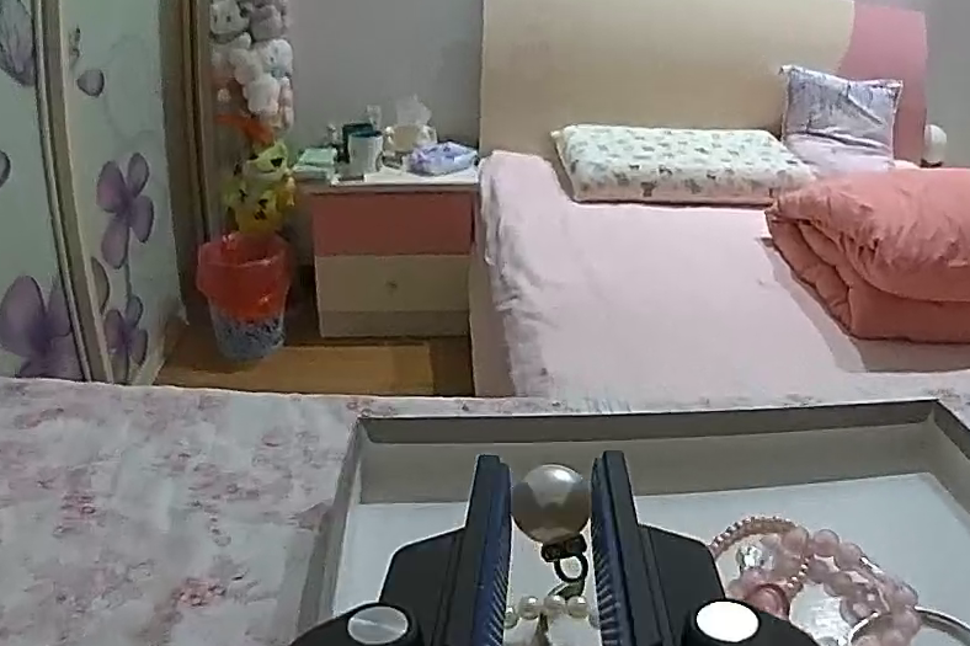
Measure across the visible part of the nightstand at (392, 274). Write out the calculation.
True span ≈ 46.0 cm
Edges: (389, 171), (395, 337)
Span in the image = sqrt((395 - 389)^2 + (337 - 171)^2) = 166 px
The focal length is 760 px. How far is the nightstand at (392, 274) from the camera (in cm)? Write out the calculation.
Distance = focal length * true span / span in the image = 760 * 46.0 / 166 = 210.6 cm
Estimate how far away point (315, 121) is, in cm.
216.2
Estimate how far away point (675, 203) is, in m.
1.868
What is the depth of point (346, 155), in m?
2.027
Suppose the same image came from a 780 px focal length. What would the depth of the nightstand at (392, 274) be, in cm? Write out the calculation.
Distance = focal length * true span / span in the image = 780 * 46.0 / 166 = 216.1 cm
